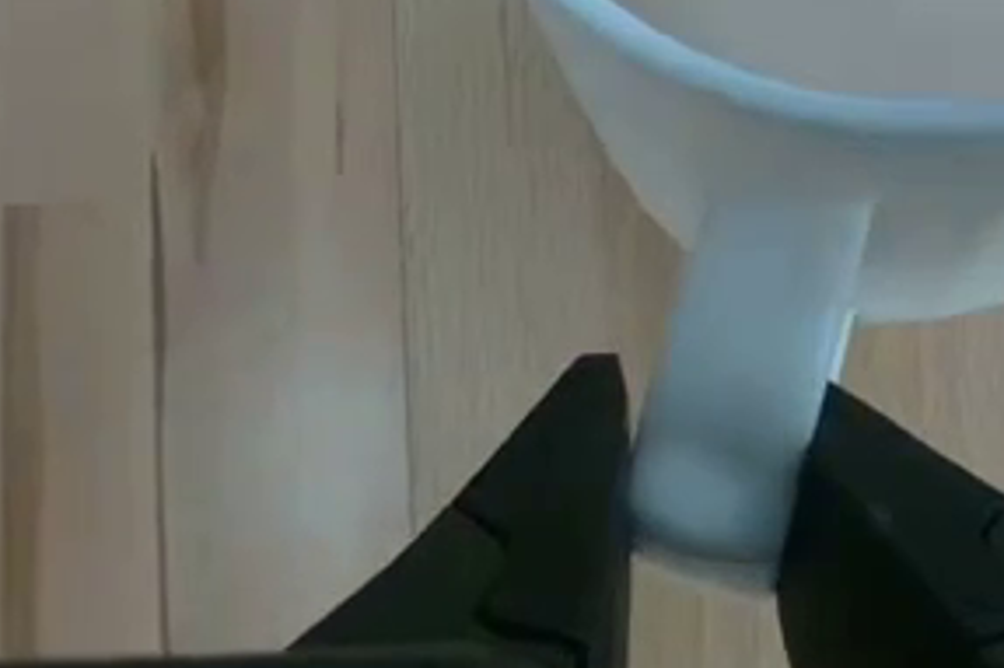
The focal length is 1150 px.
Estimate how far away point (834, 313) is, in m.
0.090
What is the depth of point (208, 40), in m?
0.343
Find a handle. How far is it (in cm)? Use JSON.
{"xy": [760, 323], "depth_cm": 9.0}
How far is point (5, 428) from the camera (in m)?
0.322
